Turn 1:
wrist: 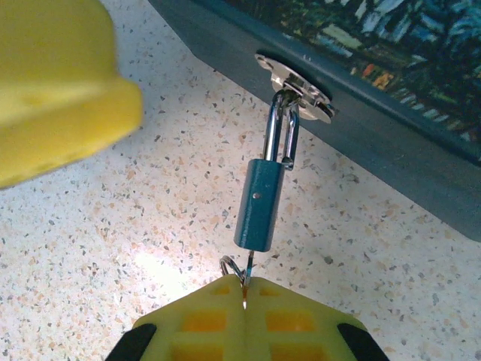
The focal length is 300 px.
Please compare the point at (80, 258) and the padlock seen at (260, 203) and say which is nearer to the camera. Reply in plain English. That would be the padlock seen at (260, 203).
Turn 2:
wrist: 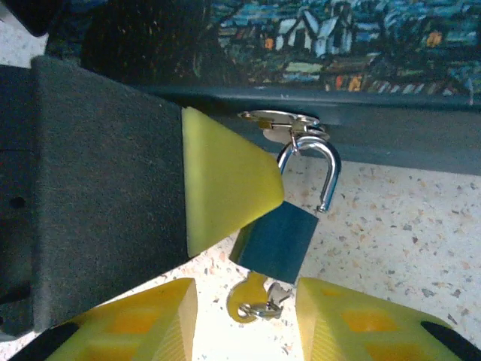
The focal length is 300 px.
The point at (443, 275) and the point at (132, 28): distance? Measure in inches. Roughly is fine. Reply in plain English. That's roughly 6 inches.
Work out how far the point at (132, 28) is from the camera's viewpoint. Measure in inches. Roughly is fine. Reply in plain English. The camera is 4 inches from the point at (132, 28).
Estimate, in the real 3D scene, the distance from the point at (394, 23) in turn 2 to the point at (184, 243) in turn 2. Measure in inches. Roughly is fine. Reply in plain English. Best guess: 3 inches.
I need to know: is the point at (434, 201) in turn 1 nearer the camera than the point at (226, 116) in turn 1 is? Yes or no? Yes
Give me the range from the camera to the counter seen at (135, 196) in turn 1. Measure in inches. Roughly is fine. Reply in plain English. Estimated at 6 inches.
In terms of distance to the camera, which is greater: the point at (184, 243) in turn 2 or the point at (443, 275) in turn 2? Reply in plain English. It would be the point at (443, 275) in turn 2.
